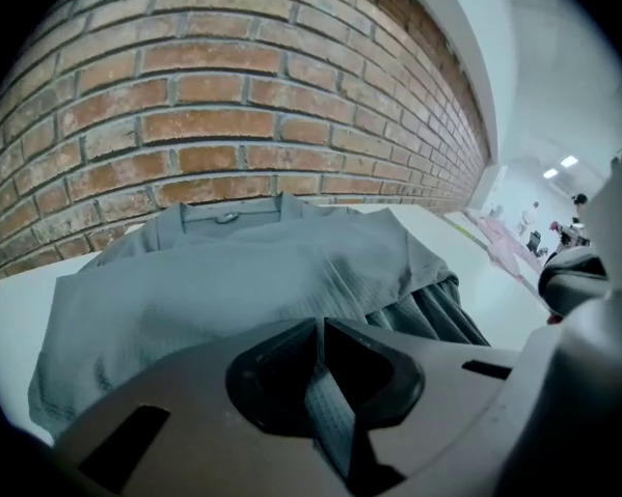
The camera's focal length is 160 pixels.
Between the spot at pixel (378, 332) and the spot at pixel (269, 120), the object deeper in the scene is the spot at pixel (269, 120).
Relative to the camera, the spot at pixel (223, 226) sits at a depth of 22 cm.
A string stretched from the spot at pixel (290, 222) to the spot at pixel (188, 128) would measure 24 cm.
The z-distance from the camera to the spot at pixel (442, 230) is 36 cm.
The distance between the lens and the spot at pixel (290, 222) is 22 cm.
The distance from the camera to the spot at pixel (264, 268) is 15 cm.
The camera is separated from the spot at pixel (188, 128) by 18 cm.
